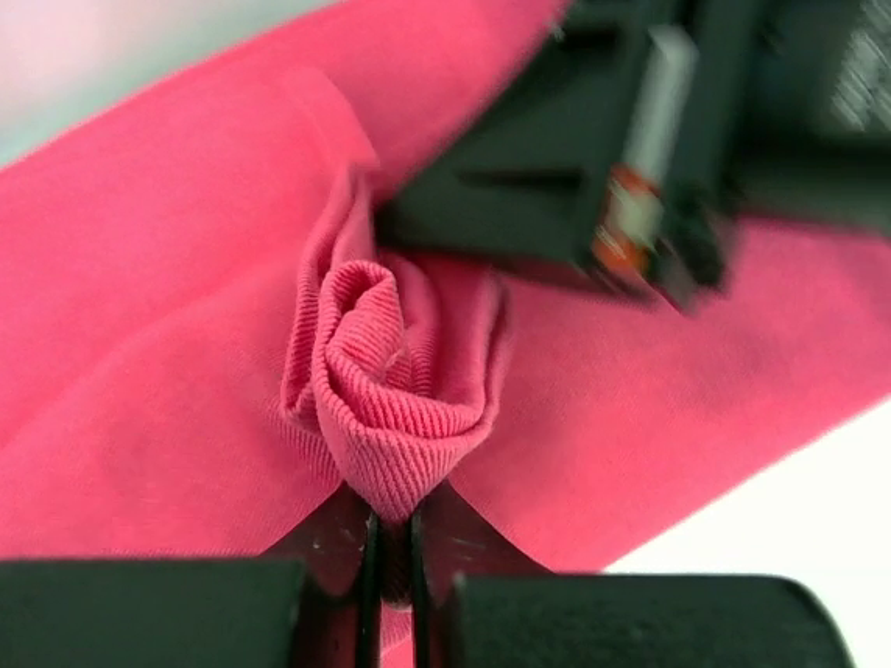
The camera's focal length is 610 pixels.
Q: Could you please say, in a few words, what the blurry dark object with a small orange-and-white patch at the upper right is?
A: Apparently part of another robotic gripper
Q: need to line the fingers up with the spot at column 114, row 360, which way, left or right?
A: Left.
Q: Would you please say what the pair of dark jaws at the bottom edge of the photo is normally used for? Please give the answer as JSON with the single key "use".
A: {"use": "gripping and holding objects"}
Q: Report the distance the spot at column 114, row 360 lies ahead of the fingertips along the gripper's heading.
A: 5.2 centimeters.
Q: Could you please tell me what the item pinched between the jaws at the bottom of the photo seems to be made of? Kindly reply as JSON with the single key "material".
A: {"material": "fabric"}
